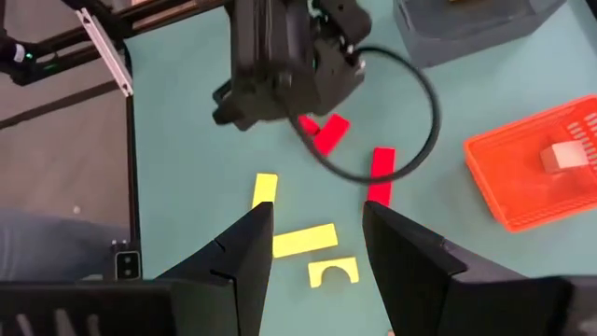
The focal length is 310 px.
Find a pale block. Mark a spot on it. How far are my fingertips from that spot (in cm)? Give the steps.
Where the fingertips would meet: at (325, 218), depth ~ 10.9 cm
Pale block: at (562, 156), depth ~ 34.9 cm
Ahead = object depth - fingertip depth = 34.9 - 10.9 = 24.0 cm
Right of the fingertips ~ 29.9 cm
Down from the fingertips ~ -3.0 cm
Total distance = sqrt(ahead**2 + right**2 + down**2) = sqrt(24.0**2 + 29.9**2 + (-3.0)**2) = 38.5 cm
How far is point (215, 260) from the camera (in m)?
0.065
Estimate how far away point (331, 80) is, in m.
0.271
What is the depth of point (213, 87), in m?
0.528
